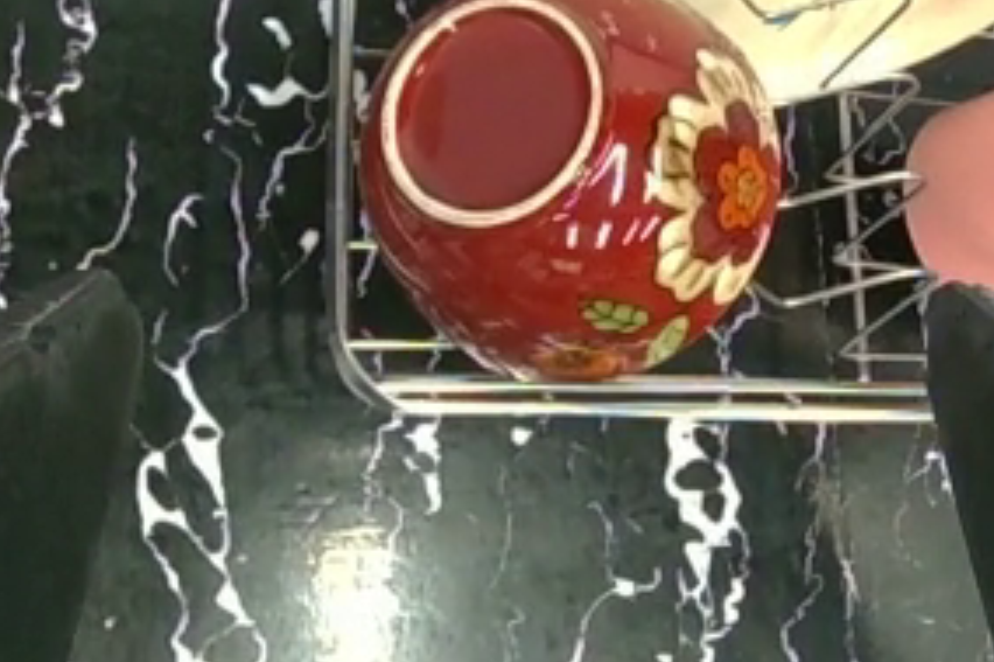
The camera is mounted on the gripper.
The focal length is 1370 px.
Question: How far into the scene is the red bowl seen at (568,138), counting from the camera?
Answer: around 322 millimeters

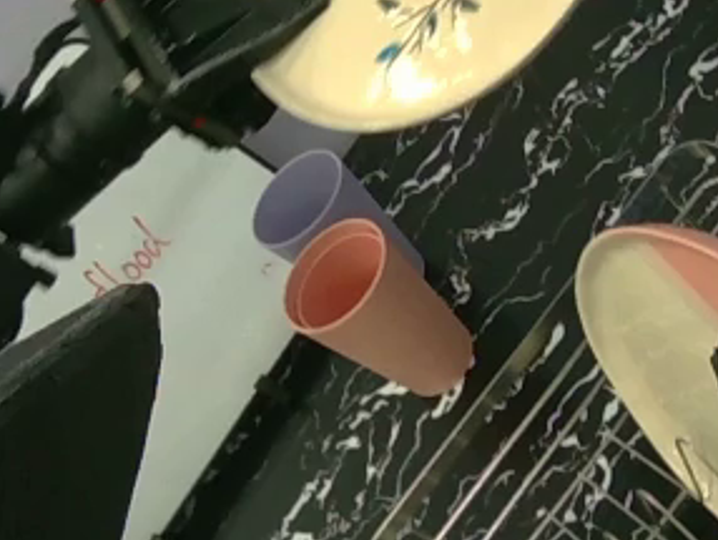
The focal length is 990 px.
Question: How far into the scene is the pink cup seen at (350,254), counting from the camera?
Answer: around 687 millimeters

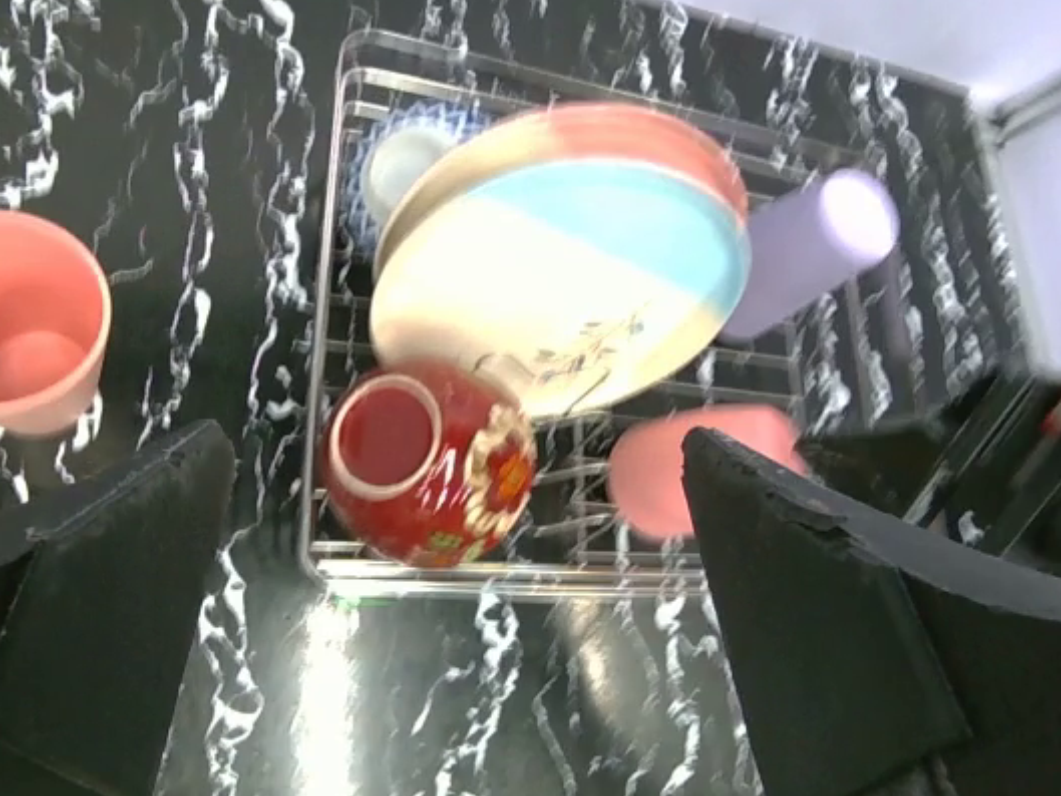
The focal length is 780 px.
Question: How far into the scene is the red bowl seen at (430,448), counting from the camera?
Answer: around 367 millimeters

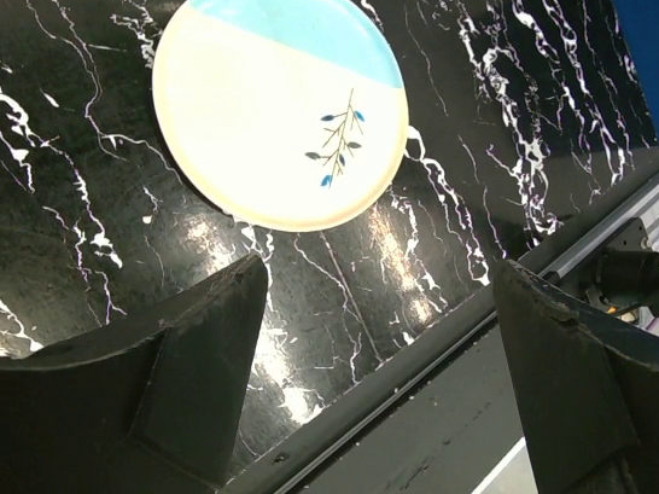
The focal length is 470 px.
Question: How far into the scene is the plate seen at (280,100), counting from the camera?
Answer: around 373 millimeters

